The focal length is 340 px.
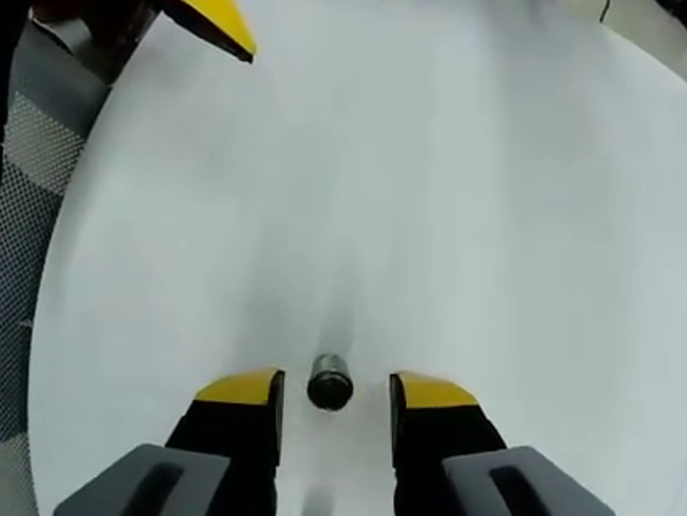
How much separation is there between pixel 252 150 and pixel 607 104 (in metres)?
0.305

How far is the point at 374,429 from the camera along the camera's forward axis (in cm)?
15.9

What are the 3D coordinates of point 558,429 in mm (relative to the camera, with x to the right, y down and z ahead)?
(133, 109, 162)

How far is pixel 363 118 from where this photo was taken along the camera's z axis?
19.4cm

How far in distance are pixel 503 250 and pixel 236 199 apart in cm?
15.4

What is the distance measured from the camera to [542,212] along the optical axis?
0.189 m

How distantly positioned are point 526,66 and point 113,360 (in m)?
0.355

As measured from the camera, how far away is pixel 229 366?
16.1 centimetres

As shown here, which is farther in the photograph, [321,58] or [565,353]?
[321,58]

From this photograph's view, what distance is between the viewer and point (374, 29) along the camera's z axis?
21.2 centimetres

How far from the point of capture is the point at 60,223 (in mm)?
169

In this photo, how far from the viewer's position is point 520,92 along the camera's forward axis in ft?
0.686

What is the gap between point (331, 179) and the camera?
185 mm

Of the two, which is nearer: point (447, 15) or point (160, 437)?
point (160, 437)

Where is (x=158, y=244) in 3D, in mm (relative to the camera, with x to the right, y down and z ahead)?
(-103, -6, 171)

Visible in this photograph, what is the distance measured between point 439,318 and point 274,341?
85mm

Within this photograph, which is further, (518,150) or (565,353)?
(518,150)

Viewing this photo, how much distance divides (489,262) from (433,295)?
0.129ft

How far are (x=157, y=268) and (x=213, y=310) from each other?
0.041 meters

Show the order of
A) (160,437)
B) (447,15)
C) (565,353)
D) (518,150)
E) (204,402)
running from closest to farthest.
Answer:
(204,402), (160,437), (565,353), (518,150), (447,15)

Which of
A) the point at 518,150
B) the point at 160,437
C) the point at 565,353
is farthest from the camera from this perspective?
the point at 518,150

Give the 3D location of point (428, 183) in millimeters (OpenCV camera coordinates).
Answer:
(49, -42, 188)

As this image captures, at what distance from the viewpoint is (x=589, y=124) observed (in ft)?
0.687
